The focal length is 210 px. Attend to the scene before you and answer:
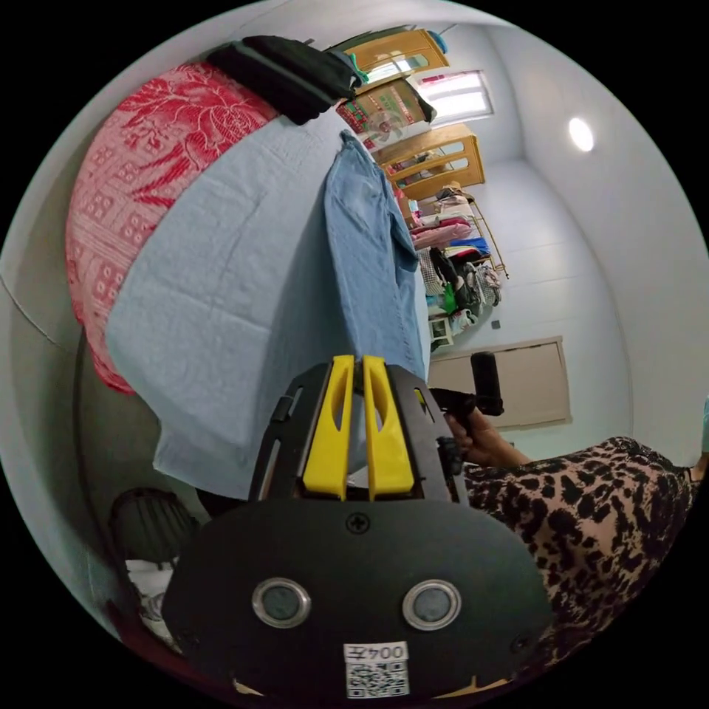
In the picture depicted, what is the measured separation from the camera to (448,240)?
2.531 m

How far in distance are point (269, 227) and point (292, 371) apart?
232 mm

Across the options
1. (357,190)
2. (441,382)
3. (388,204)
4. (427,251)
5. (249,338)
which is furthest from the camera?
(441,382)

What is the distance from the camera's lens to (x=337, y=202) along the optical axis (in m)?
0.436

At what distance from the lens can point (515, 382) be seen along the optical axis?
2.296 m

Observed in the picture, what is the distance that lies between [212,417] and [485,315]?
317.5cm

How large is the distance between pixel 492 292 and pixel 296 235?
2.617 metres

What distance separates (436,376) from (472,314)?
0.994 meters

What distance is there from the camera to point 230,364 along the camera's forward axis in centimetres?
21.1

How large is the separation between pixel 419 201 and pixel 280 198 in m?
4.302

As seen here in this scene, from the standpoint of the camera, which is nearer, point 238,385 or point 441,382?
point 238,385

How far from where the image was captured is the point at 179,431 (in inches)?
6.02

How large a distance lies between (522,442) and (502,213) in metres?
3.608

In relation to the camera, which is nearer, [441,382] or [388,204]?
[388,204]

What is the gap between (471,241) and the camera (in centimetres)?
233.5

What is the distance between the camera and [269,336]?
0.857 feet

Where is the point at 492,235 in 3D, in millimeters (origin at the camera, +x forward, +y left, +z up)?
(2562, -2149, 2016)

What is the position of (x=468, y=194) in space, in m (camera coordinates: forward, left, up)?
(2.571, -1.870, 2.841)

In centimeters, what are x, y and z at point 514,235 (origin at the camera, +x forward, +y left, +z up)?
(237.4, -246.0, 198.9)

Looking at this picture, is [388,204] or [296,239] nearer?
[296,239]

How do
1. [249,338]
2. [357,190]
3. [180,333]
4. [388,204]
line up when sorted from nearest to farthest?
[180,333]
[249,338]
[357,190]
[388,204]

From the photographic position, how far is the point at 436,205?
2.688 metres

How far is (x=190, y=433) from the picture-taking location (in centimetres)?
16.1
